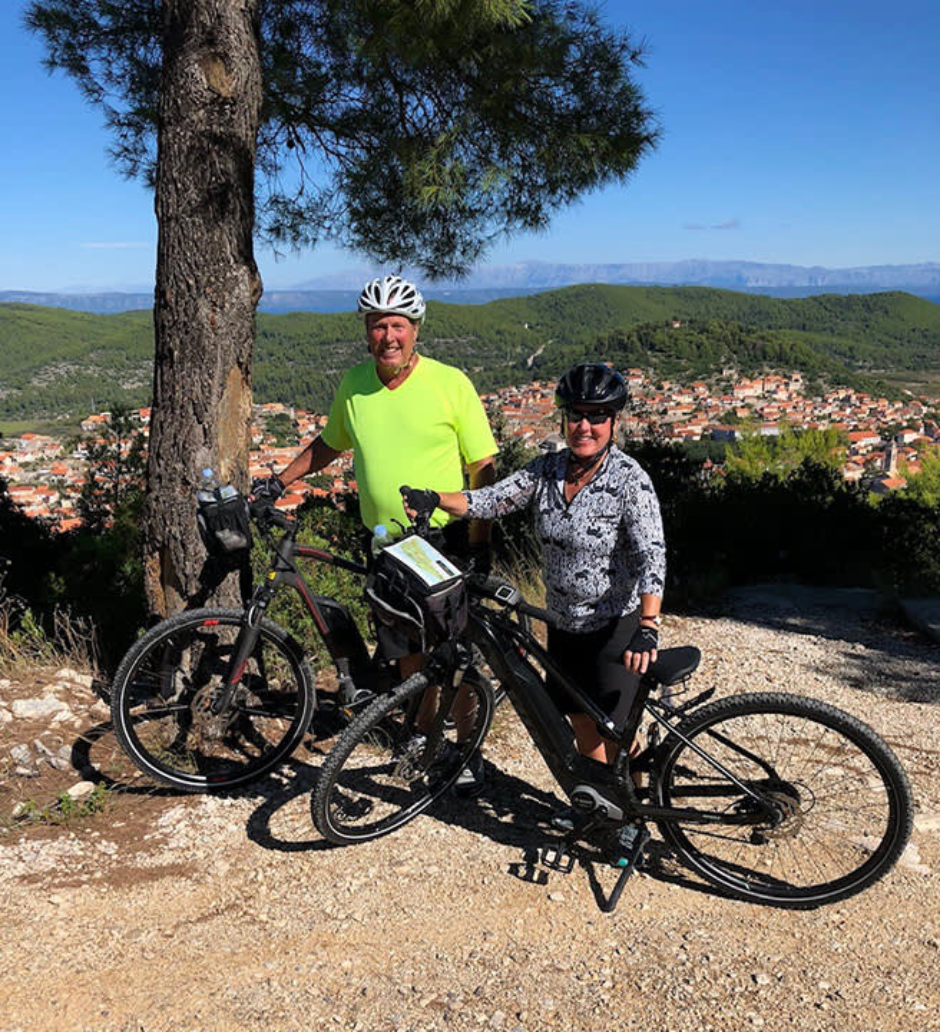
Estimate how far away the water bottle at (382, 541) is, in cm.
282.4
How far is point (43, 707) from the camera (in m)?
3.88
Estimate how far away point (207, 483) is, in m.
3.39
